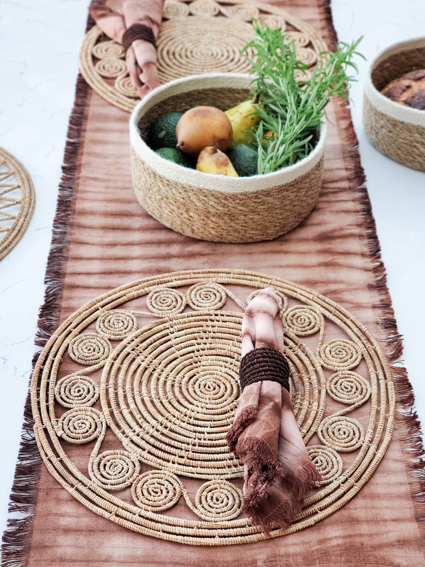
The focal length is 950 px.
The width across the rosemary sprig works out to 0.123 meters.
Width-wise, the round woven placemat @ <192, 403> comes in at 0.395 meters.
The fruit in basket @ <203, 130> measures 0.071 meters across.
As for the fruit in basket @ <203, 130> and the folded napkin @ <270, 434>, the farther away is the fruit in basket.
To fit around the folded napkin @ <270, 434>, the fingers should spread 0.073 meters.
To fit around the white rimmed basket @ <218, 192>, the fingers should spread 0.249 meters.
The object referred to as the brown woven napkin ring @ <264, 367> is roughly 0.051 meters long.
